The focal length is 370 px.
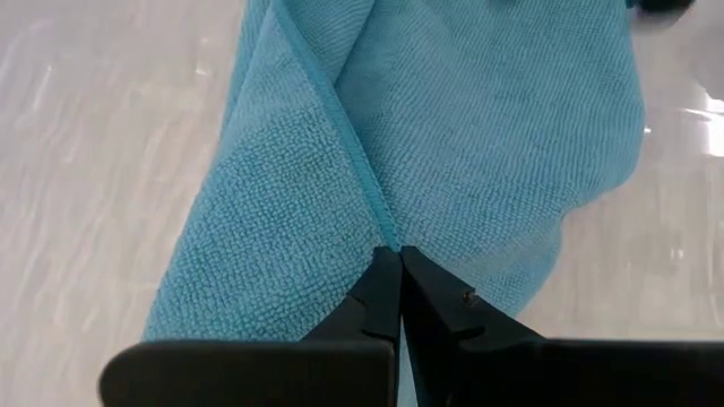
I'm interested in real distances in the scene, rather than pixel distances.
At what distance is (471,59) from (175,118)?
5.31 inches

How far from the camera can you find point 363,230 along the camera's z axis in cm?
11.3

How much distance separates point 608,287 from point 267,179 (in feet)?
0.520

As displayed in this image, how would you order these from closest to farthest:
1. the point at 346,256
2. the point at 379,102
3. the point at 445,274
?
1. the point at 445,274
2. the point at 346,256
3. the point at 379,102

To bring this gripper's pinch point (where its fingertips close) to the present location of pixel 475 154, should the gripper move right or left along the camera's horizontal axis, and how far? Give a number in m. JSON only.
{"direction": "right", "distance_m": 0.033}

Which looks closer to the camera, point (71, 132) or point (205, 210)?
point (205, 210)

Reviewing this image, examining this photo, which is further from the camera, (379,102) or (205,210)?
(379,102)

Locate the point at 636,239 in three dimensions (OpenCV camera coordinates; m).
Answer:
(0.130, 0.016, 0.173)

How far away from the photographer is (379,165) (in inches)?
5.24

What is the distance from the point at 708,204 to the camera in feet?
0.593

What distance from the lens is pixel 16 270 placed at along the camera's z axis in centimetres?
14.5

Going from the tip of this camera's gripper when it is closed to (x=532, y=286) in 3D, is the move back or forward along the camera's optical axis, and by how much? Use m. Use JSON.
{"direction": "forward", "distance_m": 0.034}

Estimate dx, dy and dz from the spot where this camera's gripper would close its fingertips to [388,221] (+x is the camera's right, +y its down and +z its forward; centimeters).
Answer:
(-0.3, -1.4, 0.8)

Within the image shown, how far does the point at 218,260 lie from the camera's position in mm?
106

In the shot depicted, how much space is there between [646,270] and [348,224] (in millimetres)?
151

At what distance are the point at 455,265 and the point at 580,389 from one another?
0.292 ft

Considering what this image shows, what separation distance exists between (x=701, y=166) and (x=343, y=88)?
0.186m

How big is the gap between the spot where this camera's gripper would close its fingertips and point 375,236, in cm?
1.3

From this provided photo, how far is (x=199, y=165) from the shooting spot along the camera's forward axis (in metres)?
0.160

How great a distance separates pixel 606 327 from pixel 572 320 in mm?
16

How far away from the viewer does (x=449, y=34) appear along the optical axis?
164 millimetres

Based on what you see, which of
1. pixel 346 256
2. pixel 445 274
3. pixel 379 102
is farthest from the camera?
pixel 379 102

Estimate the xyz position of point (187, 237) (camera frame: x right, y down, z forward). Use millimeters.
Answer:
(-53, 9, 109)

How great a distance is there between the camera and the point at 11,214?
149mm

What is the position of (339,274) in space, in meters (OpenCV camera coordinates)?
(-0.007, 0.020, 0.109)

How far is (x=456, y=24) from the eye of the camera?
0.168 meters
